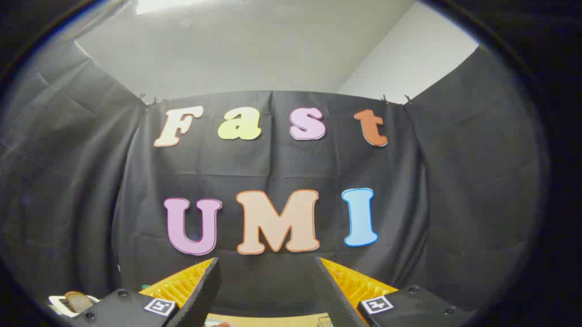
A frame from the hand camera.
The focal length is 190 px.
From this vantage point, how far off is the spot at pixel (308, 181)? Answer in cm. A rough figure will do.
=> 81 centimeters
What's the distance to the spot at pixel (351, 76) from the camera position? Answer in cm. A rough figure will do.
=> 228 centimeters
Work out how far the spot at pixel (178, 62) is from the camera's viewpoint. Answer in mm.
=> 1751 millimeters
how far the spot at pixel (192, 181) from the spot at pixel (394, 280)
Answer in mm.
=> 1106 millimeters
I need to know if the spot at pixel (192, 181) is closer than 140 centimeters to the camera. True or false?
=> true
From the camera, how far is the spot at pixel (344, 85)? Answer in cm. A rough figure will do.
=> 252 centimeters
